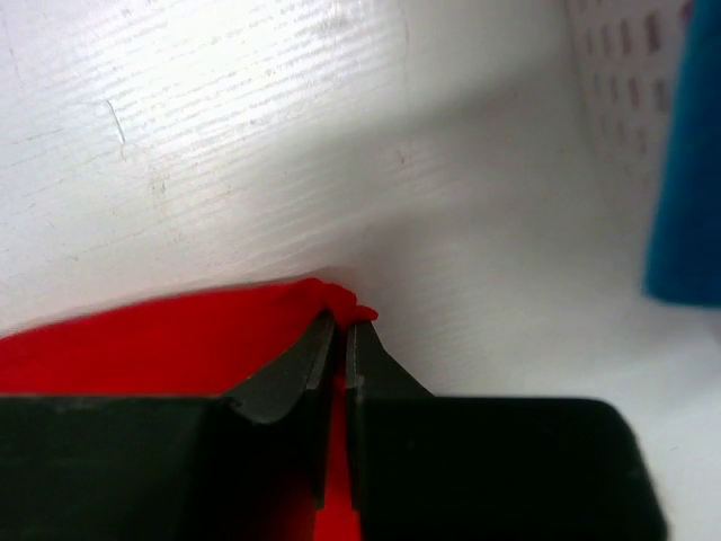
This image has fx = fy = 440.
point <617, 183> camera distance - 5.8 inches
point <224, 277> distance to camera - 6.0 inches
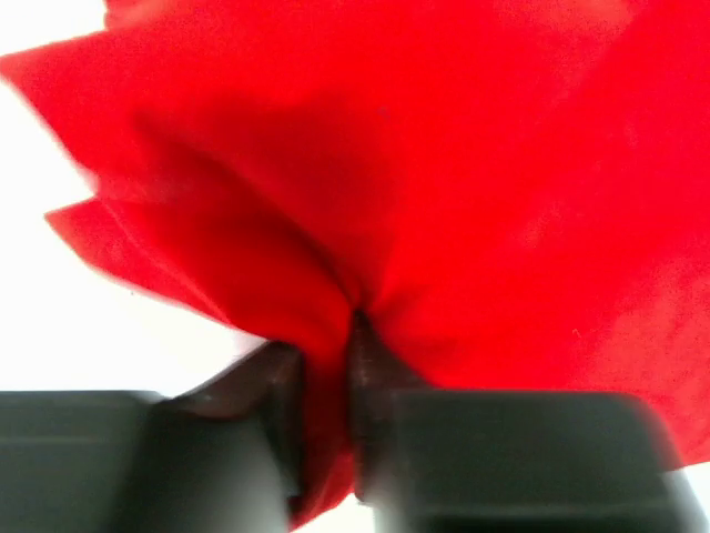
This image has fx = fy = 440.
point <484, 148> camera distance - 4.9 inches
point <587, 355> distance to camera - 6.2 inches
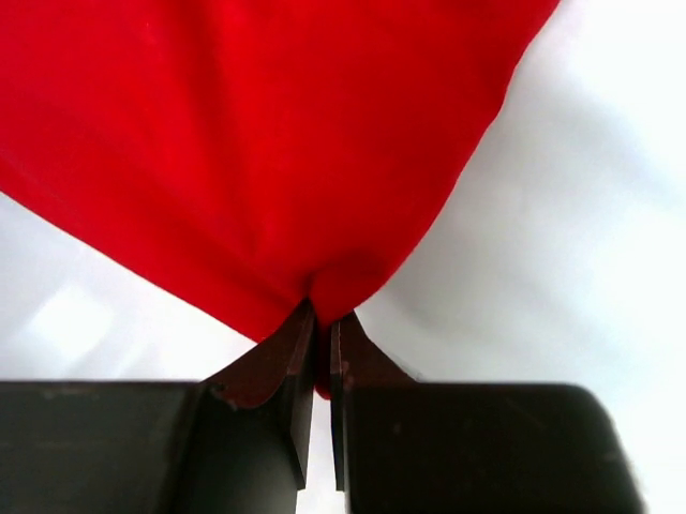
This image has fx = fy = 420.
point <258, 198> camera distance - 6.3 inches
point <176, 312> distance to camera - 11.8 inches
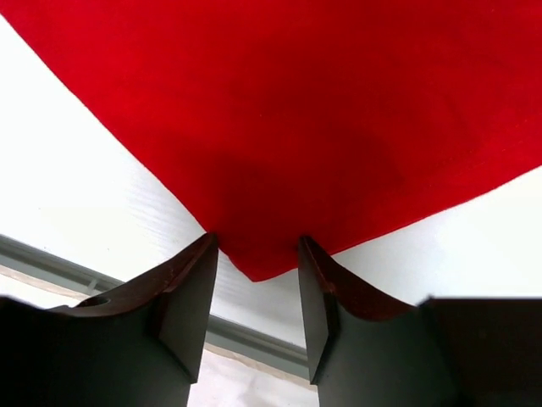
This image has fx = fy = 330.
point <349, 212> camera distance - 5.0 inches
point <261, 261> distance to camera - 6.0 inches
